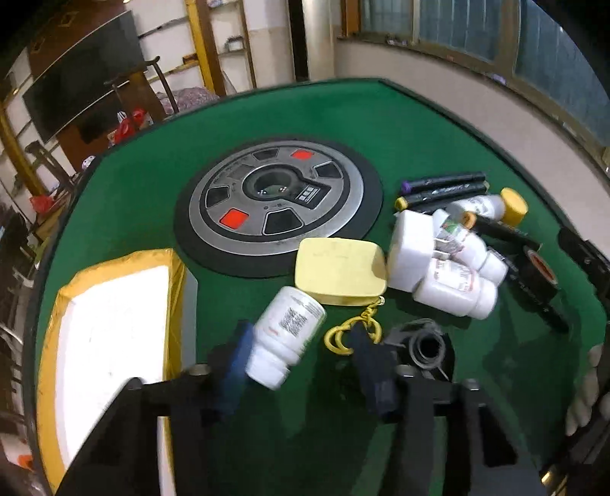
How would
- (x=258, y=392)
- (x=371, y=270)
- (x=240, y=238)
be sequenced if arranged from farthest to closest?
(x=240, y=238), (x=371, y=270), (x=258, y=392)

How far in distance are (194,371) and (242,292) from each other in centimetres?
10.5

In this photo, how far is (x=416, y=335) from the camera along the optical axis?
122mm

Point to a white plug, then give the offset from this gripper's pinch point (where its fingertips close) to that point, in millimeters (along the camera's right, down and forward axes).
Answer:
(410, 252), offset (66, -41, 0)

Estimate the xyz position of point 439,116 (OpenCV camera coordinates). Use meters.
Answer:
(0.297, -0.315, 0.363)

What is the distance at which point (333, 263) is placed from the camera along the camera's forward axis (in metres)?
0.162

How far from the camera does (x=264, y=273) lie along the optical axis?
18.4cm

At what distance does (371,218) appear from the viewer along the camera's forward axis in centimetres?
20.8

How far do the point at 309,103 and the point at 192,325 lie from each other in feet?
1.453

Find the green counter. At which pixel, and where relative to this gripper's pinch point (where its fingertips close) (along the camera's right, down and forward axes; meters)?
[153,198], offset (-0.198, -0.121, 0.130)

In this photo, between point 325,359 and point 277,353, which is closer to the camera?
point 277,353

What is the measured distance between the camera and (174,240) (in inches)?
8.45

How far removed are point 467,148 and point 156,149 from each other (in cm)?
56.6

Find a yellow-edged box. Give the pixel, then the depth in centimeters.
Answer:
[111,336], 12.6 centimeters

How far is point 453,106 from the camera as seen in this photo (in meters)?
0.819

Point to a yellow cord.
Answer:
(351, 332)

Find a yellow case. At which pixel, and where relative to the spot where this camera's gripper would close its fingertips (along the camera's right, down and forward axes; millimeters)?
(339, 271), offset (27, -29, 28)

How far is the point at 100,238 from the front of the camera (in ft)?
0.763

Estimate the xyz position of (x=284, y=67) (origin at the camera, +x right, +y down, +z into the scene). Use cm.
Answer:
(-14.8, -172.2, 153.0)

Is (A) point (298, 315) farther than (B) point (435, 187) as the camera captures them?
No

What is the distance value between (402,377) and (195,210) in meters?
0.244

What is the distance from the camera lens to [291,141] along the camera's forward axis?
0.298 metres

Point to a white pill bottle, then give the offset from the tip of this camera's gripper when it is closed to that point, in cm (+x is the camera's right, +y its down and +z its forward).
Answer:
(286, 336), offset (-0.8, 0.5, -0.7)
